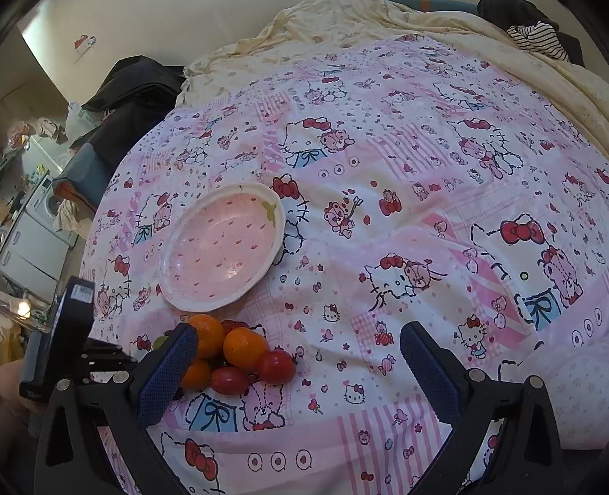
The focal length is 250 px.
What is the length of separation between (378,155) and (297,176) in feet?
0.371

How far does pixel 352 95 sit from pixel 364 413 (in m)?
0.506

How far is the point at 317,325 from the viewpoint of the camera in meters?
0.221

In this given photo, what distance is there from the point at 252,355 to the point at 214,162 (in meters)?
0.380

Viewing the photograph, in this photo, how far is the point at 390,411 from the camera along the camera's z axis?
14.9cm

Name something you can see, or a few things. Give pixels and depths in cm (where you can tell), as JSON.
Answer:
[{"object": "pink cartoon sheet", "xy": [389, 188], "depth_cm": 27.1}, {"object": "cream blanket", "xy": [349, 26]}, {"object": "plate", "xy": [214, 304], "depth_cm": 25.0}]

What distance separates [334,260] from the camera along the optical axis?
24.1cm

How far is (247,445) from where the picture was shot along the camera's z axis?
0.520 feet

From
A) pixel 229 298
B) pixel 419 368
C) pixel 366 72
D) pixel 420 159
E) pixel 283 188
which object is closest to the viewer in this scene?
pixel 419 368

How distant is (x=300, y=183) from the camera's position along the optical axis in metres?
0.315

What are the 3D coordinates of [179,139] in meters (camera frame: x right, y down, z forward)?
(-0.341, -0.301, 0.564)

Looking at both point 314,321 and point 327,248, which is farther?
point 327,248

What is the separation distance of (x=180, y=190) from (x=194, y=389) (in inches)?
13.98

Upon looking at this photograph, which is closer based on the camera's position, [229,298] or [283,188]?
[229,298]

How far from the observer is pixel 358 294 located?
21.4cm

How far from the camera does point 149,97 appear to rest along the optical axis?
83.4 cm

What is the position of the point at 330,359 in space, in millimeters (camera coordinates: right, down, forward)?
(23, 97, 196)

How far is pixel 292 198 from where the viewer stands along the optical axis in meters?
0.325
